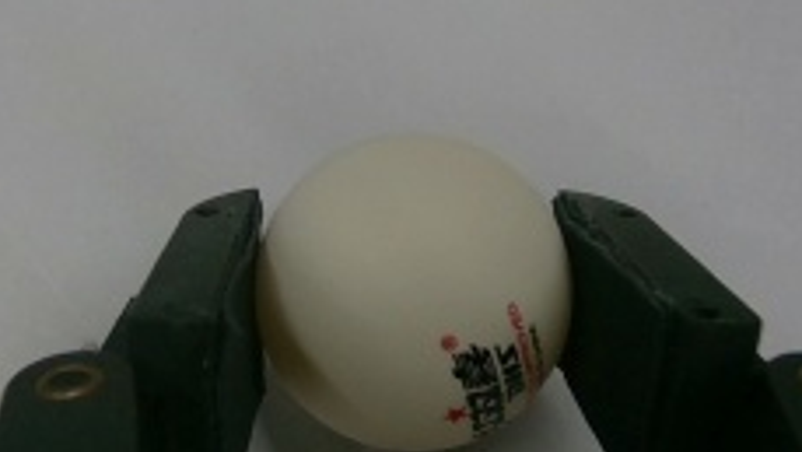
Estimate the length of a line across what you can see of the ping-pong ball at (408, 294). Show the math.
True size ≈ 3.4 cm
Endpoints: (257, 294), (569, 294)
Size in pixels = 569 - 257 = 312 px
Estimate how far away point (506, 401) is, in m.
0.075
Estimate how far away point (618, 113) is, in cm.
13.5
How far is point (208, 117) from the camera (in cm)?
12.8
